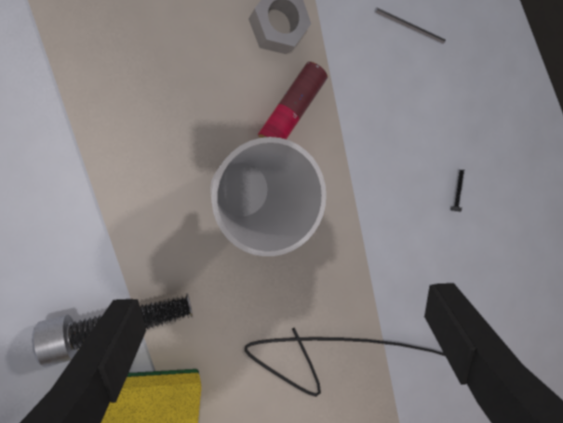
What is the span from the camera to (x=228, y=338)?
30.7 cm

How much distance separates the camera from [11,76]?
0.24 meters

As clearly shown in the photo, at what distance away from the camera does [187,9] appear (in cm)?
26.9

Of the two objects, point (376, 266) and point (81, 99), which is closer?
point (81, 99)

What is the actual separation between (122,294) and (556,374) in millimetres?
507

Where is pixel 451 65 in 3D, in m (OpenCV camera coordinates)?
(0.162, -0.138, 0.349)

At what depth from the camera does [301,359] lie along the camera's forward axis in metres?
0.33

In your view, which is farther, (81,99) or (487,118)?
(487,118)

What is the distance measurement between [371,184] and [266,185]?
4.04 inches

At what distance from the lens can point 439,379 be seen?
389 millimetres

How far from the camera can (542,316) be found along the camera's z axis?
427 mm

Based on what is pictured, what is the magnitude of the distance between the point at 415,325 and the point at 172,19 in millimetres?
349

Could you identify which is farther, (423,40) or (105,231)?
(423,40)

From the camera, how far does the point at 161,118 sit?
27.2 cm

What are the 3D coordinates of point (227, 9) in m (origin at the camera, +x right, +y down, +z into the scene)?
(-0.041, -0.152, 0.278)

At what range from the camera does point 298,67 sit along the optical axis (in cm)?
30.0

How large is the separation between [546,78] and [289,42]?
0.30m
